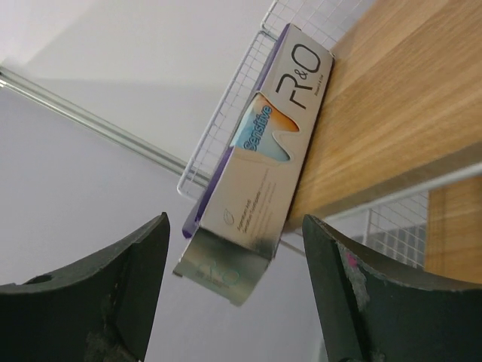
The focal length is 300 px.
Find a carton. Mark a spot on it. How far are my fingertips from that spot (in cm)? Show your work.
Where the fingertips would meet: at (235, 222), depth ≈ 14.9 cm
Carton: at (233, 226), depth ≈ 16.5 cm
Ahead = object depth - fingertip depth = 16.5 - 14.9 = 1.6 cm
Right of the fingertips ≈ -0.1 cm
Down from the fingertips ≈ 0.4 cm
Total distance = √(ahead² + right² + down²) = √(1.6² + (-0.1)² + 0.4²) = 1.7 cm
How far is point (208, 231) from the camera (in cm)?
16.0
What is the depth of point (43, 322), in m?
0.054
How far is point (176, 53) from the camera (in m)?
0.449
